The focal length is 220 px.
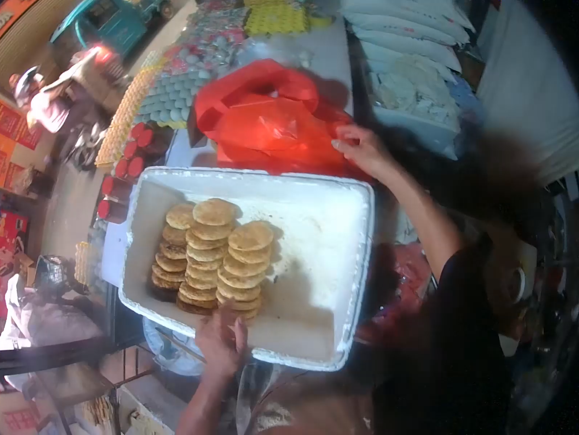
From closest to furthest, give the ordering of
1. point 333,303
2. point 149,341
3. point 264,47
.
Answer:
point 333,303 → point 264,47 → point 149,341

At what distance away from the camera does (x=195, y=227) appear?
0.49 metres

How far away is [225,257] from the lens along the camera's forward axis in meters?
0.49

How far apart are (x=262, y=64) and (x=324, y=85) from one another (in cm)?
22.9

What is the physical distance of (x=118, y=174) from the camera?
0.57 meters

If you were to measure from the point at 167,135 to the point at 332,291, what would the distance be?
2.363 feet

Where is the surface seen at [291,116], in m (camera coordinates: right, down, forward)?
(0.010, -0.228, 0.467)

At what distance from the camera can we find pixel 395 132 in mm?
867

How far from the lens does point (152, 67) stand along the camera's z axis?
44.14 inches

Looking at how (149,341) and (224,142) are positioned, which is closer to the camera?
(224,142)

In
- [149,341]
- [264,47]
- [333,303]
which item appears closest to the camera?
[333,303]

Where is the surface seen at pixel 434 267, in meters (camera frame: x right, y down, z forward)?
(0.237, 0.077, 0.298)

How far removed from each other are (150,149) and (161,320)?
1.731 feet

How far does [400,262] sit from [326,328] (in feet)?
0.83

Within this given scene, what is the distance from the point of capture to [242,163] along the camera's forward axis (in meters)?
0.48

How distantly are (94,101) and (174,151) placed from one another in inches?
72.03

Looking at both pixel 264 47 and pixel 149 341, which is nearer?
pixel 264 47

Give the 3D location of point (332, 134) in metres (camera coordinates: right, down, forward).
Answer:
(0.103, -0.192, 0.489)

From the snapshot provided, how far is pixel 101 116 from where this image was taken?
4.813 ft

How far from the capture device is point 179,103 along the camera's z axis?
2.063 feet

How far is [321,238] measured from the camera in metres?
0.53

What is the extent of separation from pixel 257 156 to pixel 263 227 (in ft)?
0.54

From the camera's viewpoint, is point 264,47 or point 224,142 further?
point 264,47
